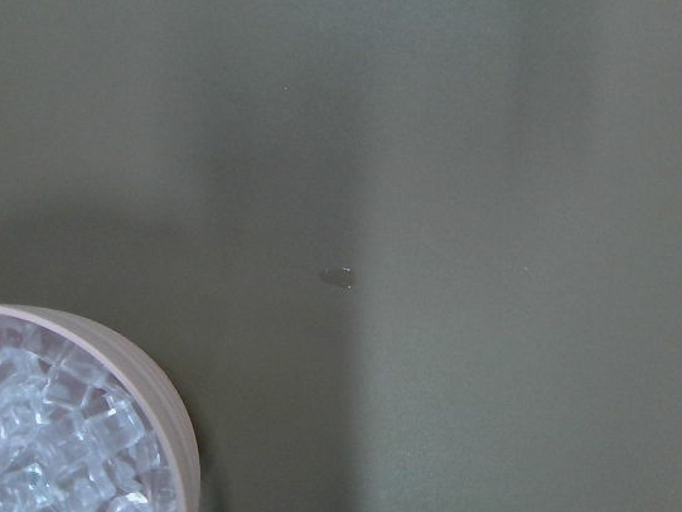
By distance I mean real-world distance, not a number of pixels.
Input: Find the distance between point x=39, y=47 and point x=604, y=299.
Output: 371 mm
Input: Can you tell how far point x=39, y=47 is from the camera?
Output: 360 mm
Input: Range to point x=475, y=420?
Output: 347 mm
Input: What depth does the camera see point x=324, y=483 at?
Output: 361 mm
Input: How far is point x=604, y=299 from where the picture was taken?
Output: 332 mm
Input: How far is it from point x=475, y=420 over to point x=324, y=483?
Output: 101 mm
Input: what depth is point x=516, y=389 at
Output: 342 mm
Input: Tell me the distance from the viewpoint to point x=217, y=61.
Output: 347 mm
